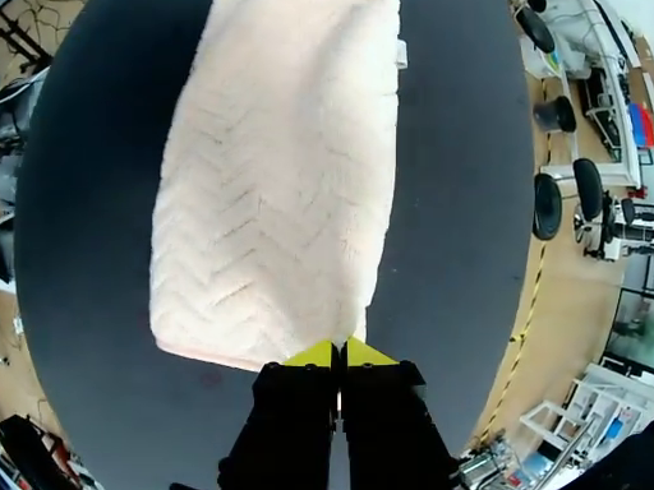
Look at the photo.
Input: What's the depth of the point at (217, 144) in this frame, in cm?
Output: 17.2 centimeters
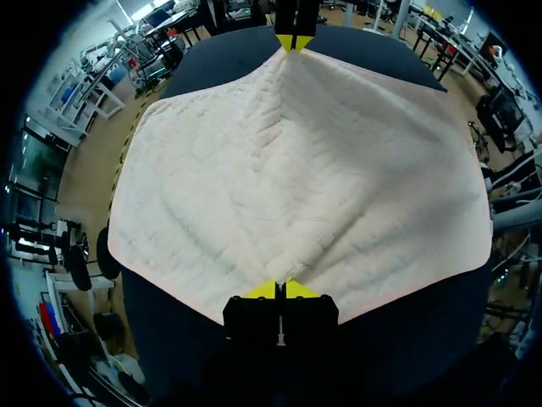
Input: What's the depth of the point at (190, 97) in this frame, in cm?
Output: 24.5 centimeters
